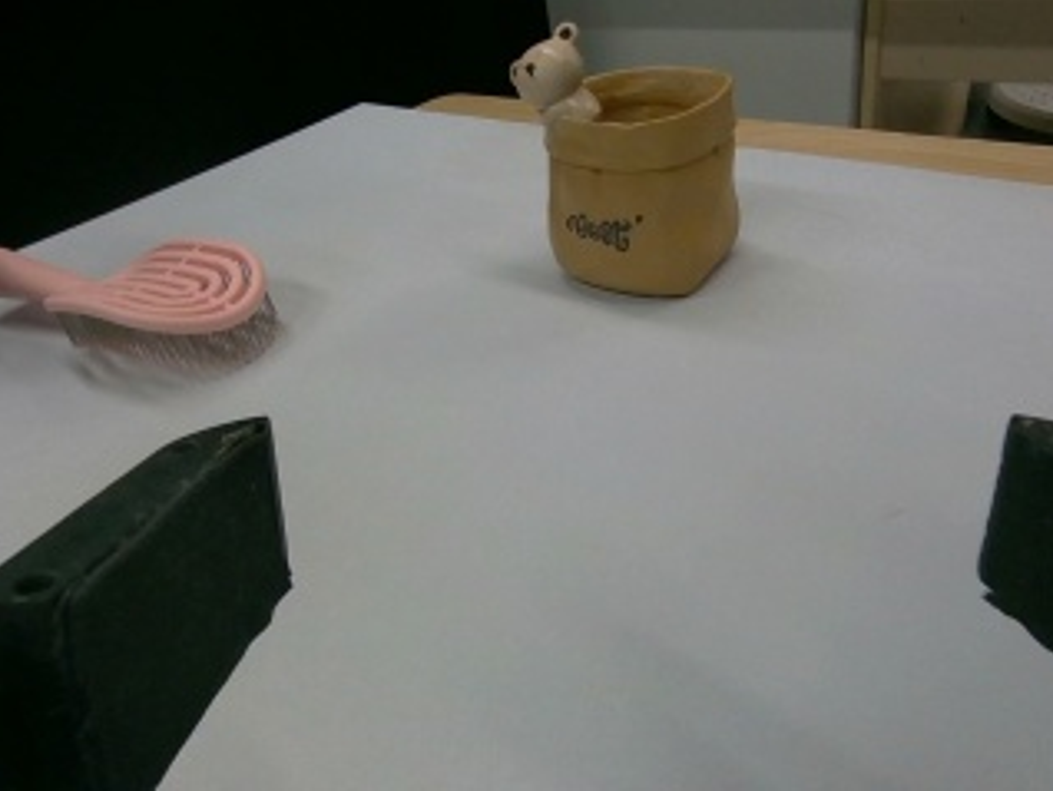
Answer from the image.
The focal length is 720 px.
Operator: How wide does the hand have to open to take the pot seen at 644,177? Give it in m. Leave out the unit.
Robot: 0.075
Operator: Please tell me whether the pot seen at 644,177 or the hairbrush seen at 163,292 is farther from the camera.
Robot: hairbrush
